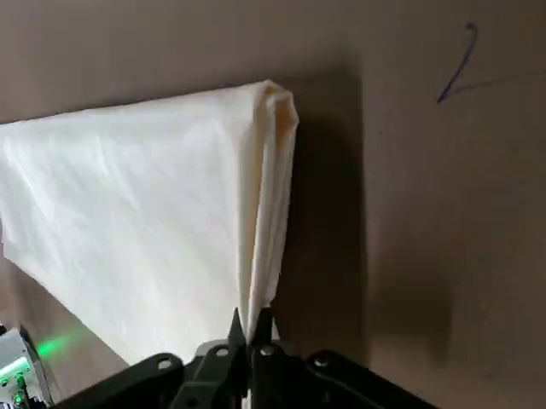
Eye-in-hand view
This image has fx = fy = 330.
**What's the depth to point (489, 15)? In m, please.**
Around 0.079 m

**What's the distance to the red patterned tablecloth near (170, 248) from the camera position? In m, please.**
I can't see the red patterned tablecloth here.

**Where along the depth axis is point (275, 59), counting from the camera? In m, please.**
Around 0.122 m

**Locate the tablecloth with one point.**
(154, 221)

